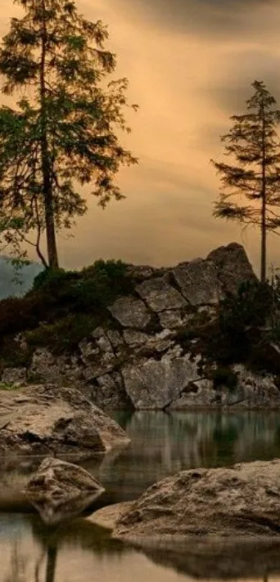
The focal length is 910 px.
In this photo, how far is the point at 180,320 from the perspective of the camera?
4293 centimetres

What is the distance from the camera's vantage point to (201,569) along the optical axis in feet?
24.9

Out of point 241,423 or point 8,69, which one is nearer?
point 241,423

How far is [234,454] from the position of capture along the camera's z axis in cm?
1724

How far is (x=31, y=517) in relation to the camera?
1034cm

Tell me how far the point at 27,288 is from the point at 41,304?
5.00 metres

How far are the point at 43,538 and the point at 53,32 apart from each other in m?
45.3

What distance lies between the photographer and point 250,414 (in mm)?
33668

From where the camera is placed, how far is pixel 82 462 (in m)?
16.2

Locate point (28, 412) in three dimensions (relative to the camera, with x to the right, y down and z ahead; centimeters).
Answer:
(-231, 252, 1878)

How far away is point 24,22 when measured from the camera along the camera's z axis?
5084 centimetres

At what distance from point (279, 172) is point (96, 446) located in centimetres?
4147

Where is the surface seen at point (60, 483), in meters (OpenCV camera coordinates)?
(-1.06, 2.60, 12.23)

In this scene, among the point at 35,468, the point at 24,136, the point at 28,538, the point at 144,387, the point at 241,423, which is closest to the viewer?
the point at 28,538

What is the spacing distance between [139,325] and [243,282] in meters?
5.49

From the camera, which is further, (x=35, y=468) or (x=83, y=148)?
(x=83, y=148)

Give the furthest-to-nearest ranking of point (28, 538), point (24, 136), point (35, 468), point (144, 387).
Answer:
point (24, 136)
point (144, 387)
point (35, 468)
point (28, 538)

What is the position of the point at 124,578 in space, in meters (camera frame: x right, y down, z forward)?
(-0.12, 2.30, 7.25)

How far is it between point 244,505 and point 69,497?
10.7ft

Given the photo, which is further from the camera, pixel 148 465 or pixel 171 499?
pixel 148 465

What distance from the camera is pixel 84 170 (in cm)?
5133

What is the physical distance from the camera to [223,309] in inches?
1696

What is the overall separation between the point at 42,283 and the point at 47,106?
9.47 meters
